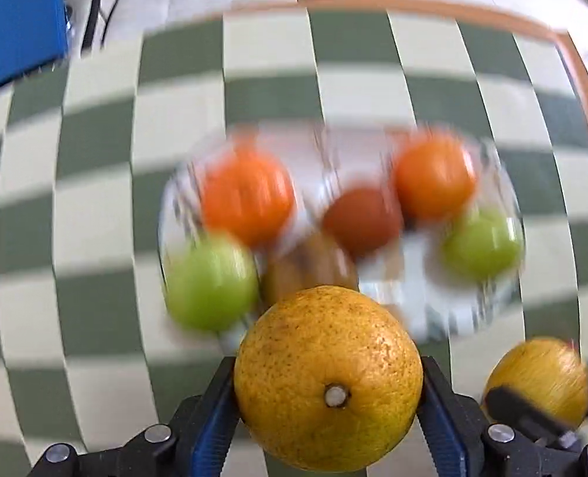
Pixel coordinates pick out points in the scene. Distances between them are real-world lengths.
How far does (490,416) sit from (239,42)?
0.337 metres

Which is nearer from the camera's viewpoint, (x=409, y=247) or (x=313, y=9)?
(x=409, y=247)

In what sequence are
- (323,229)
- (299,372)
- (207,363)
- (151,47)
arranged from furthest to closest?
1. (151,47)
2. (207,363)
3. (323,229)
4. (299,372)

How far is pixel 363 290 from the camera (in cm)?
25.7

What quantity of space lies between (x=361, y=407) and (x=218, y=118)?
25.5 centimetres

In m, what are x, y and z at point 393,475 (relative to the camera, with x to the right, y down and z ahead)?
(0.080, 0.197, 0.243)

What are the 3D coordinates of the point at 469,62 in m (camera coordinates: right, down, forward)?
(0.173, -0.184, 0.303)

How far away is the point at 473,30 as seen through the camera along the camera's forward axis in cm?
31.1

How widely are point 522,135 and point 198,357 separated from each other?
357 mm

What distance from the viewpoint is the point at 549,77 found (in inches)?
12.23

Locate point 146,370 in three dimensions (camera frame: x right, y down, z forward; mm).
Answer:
(-116, 99, 248)

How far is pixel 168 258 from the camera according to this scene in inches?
9.27

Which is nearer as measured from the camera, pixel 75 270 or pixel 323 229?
pixel 323 229

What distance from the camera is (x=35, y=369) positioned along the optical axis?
0.792ft

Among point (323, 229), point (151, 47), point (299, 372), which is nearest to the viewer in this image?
point (299, 372)

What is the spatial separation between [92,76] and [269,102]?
180 mm

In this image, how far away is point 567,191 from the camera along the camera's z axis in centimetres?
29.0

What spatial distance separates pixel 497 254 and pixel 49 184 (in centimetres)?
36.7

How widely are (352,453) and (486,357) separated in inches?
9.15

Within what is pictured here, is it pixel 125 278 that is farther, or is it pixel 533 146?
pixel 533 146

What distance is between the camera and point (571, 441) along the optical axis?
9.3 centimetres

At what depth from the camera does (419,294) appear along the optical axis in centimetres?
25.6

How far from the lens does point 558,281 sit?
27.5 centimetres
